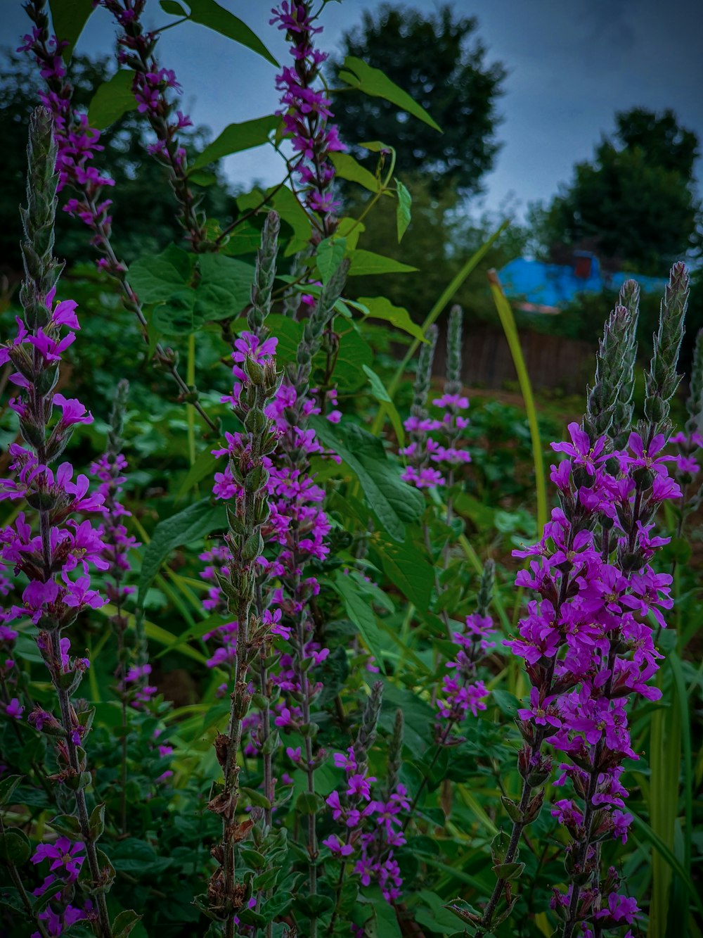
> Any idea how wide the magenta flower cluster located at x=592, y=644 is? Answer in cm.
9.6 centimeters
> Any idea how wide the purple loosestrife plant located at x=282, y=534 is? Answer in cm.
8.5 centimeters
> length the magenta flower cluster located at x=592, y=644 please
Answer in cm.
32.5 centimeters
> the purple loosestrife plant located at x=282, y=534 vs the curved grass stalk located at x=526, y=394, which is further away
the curved grass stalk
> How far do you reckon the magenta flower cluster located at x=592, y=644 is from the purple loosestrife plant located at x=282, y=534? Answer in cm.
21.9 centimeters
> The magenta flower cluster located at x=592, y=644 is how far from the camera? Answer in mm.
553 millimeters
